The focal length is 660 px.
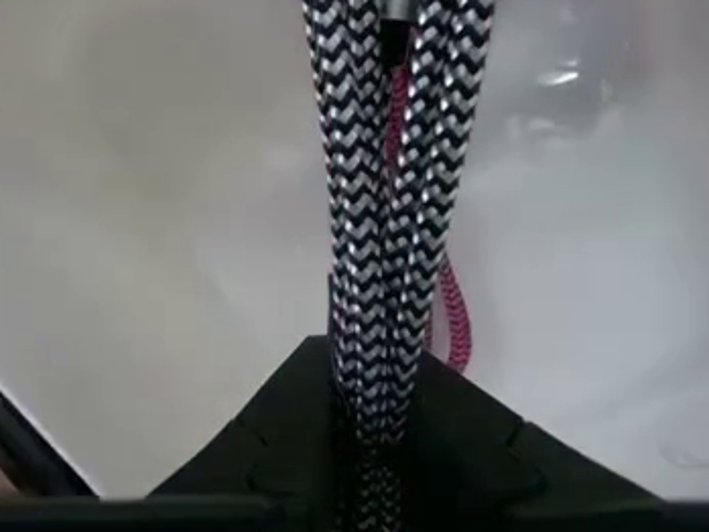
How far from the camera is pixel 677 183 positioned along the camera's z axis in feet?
0.570

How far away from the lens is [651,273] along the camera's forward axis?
0.184 meters

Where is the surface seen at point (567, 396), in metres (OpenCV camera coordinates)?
(0.063, 0.039, 0.202)

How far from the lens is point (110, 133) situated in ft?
0.567

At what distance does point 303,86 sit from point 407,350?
4.12 inches

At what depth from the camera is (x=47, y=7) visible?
0.513 feet

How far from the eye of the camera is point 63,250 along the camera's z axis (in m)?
0.154

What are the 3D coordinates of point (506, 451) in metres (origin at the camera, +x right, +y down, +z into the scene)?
(0.015, 0.019, 0.069)

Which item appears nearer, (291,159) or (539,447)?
(539,447)

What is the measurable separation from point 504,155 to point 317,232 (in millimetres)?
54

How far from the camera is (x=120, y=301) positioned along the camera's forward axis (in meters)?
0.171

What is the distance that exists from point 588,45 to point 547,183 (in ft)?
0.115

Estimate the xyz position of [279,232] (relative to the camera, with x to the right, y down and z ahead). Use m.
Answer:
(-0.022, -0.010, 0.185)

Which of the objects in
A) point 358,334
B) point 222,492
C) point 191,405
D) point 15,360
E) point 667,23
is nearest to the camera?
point 222,492

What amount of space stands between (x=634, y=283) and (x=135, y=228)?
0.455ft

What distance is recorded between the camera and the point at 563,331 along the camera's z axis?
19.3cm

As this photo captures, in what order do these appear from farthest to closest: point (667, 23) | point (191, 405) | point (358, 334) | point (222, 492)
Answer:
point (191, 405) → point (667, 23) → point (358, 334) → point (222, 492)

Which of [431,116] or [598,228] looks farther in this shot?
[598,228]

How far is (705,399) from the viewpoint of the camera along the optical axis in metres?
0.201

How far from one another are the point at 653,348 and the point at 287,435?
153 millimetres

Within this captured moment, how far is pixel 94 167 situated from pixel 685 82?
0.152m

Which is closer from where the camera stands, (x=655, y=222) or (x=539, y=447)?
(x=539, y=447)

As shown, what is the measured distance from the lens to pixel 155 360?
18.0cm
